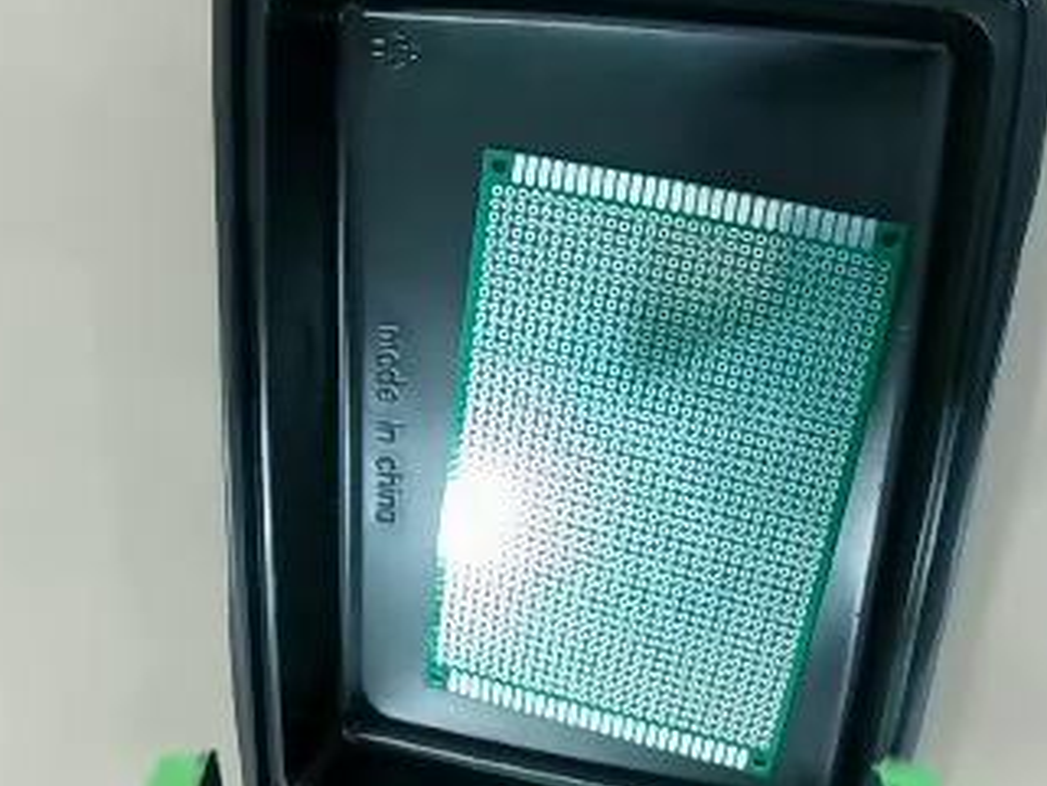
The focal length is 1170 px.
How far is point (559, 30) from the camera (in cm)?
20.6
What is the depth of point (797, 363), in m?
0.21
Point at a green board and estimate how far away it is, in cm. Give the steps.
Location: (673, 334)
Opposite edges: (456, 428), (841, 500)
Size in the image = sqrt((841 - 456)^2 + (500 - 428)^2) = 392 px
Physical size: about 7.9 cm
Depth = focal length * physical size / size in the image = 1170 * 7.9 / 392 = 23.6 cm
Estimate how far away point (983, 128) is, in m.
0.17
